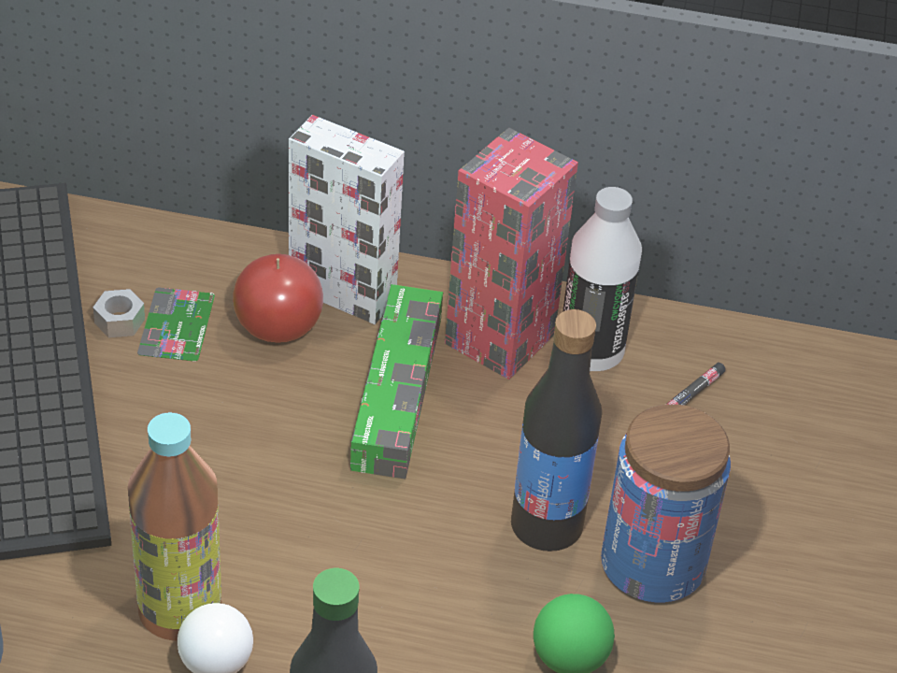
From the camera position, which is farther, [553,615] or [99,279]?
[99,279]

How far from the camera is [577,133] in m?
2.103

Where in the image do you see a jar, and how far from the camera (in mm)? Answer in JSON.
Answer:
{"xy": [665, 502], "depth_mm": 1512}

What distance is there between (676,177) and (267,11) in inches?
18.07

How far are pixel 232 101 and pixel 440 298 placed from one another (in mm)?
497

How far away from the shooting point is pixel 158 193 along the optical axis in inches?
89.84

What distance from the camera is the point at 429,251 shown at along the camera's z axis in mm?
2262

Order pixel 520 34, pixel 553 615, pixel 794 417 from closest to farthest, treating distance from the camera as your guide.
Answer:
pixel 553 615, pixel 794 417, pixel 520 34

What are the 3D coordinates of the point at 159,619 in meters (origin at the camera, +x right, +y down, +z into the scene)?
(-0.220, 0.215, 1.536)

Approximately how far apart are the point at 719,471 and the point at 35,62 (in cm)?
101.6

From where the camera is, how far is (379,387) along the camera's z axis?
1.701 m

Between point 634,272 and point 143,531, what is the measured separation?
494 mm

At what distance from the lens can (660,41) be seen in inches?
78.86

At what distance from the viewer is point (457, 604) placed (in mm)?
1592

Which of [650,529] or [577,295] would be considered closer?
[650,529]

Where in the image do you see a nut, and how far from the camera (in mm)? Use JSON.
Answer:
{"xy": [119, 305], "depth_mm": 1793}

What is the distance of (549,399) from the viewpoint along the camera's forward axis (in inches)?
60.16

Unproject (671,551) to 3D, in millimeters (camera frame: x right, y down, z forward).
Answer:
(172, 166, 1552)

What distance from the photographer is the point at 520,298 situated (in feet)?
5.580
